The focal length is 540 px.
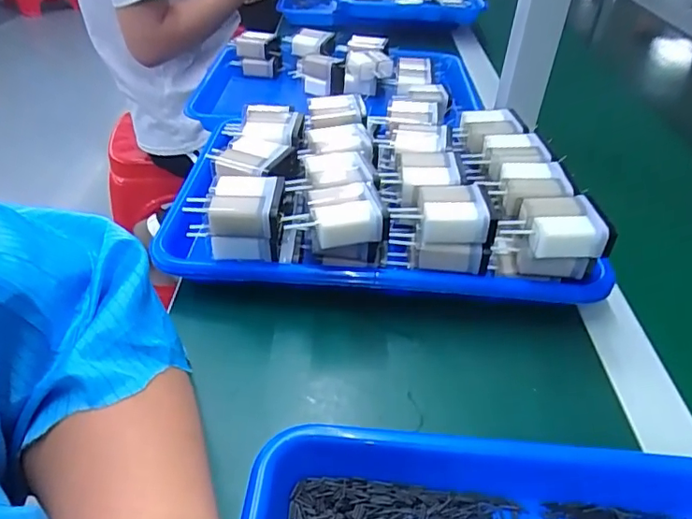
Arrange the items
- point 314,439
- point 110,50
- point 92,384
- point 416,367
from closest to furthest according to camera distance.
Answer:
point 92,384
point 314,439
point 416,367
point 110,50

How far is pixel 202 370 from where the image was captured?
344 mm

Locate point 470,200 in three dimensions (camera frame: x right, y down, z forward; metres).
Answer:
(0.085, -0.040, 0.371)

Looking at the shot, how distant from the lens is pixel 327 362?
354 millimetres

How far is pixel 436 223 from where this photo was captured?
1.170 ft

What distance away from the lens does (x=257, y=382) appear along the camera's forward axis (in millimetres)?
335

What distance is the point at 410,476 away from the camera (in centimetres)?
27.8

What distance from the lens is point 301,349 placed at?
1.181ft

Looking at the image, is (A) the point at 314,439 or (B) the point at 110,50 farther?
(B) the point at 110,50

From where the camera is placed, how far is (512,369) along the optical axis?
0.36 metres

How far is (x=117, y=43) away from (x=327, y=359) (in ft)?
2.69

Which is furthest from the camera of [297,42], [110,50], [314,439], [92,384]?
[110,50]

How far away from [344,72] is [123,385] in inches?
20.99

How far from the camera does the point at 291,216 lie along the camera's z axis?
1.202 feet

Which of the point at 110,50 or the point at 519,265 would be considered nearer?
the point at 519,265

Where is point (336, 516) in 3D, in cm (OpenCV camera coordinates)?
(-0.5, 12.8, 26.4)

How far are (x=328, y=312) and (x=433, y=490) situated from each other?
5.78 inches

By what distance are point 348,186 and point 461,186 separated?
80 mm

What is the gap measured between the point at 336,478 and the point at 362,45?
1.976 feet

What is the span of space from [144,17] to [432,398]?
2.668 ft

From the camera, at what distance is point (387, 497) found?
272 millimetres

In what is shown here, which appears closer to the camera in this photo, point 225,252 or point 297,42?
point 225,252

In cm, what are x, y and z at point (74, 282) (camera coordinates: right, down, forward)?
(-13.0, 1.1, 25.2)
